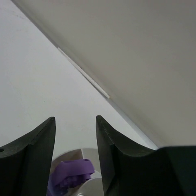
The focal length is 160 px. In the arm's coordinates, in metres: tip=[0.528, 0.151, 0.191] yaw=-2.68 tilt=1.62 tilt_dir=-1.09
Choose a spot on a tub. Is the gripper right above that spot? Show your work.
Tub: pixel (66, 156)
Going straight down, the gripper lands at: (48, 176)
Offset right in the image ≈ 0.007 m
Offset up in the image ≈ -0.008 m, after correcting for the viewing angle (in raw pixels, the point is above the landing spot)
Image right, in the arm's axes = (cos(yaw), sin(yaw)) = (cos(-2.68), sin(-2.68)) = (-0.895, -0.445)
Image up, in the arm's axes = (-sin(yaw), cos(yaw)) = (0.445, -0.895)
Move = offset right * image right + offset up * image up = 0.007 * (-0.895, -0.445) + (-0.008) * (0.445, -0.895) = (-0.010, 0.004) m
Target = tip + move = (0.528, 0.151) + (-0.010, 0.004) = (0.518, 0.155) m
Distance to move = sqrt((-0.010)^2 + 0.004^2) = 0.011 m
Lined up (within 0.02 m)? 0.011 < 0.02, so yes
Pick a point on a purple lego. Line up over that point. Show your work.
Purple lego: pixel (73, 173)
Going straight down, the gripper lands at: (48, 176)
Offset right in the image ≈ 0.012 m
Offset up in the image ≈ -0.030 m
Image right, in the arm's axes = (cos(yaw), sin(yaw)) = (cos(-2.68), sin(-2.68)) = (-0.895, -0.445)
Image up, in the arm's axes = (-sin(yaw), cos(yaw)) = (0.445, -0.895)
Move = offset right * image right + offset up * image up = 0.012 * (-0.895, -0.445) + (-0.030) * (0.445, -0.895) = (-0.024, 0.022) m
Target = tip + move = (0.528, 0.151) + (-0.024, 0.022) = (0.504, 0.173) m
Distance to move = sqrt((-0.024)^2 + 0.022^2) = 0.033 m
Lined up before the move (within 0.02 m)? 0.033 >= 0.02, so no
